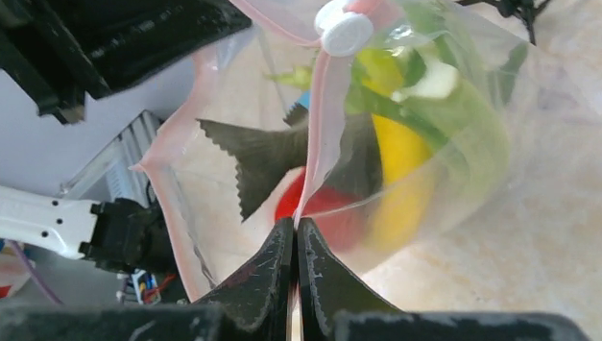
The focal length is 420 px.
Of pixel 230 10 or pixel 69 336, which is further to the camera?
pixel 230 10

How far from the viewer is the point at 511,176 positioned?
1.398 ft

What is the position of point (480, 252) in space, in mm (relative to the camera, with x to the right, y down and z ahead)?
(182, 83, 415)

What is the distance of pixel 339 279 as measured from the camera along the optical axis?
9.0cm

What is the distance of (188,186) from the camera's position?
0.663 metres

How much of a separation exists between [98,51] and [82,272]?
0.643m

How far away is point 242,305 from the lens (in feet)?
0.245

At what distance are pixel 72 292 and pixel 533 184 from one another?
2.356ft

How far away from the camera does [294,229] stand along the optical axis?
0.130 metres

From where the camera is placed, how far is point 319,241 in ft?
0.381

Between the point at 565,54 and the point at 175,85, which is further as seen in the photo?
the point at 175,85

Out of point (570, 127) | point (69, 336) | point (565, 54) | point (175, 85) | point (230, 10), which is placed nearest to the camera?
point (69, 336)

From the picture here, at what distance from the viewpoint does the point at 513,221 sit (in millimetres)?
410

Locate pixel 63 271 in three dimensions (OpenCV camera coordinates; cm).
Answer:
(-42.3, 18.0, 74.4)

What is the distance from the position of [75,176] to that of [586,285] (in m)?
0.845

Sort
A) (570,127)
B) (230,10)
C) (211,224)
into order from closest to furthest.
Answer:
(230,10), (570,127), (211,224)

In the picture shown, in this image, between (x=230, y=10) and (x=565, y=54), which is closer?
(x=230, y=10)

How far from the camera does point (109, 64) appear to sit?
198 millimetres

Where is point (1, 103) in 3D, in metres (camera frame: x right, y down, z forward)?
(-0.477, -0.107, 0.663)

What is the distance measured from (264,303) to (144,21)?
6.42 inches

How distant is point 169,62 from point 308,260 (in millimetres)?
149

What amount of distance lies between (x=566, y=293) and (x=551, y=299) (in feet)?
0.045

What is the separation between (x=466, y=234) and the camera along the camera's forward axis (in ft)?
1.405
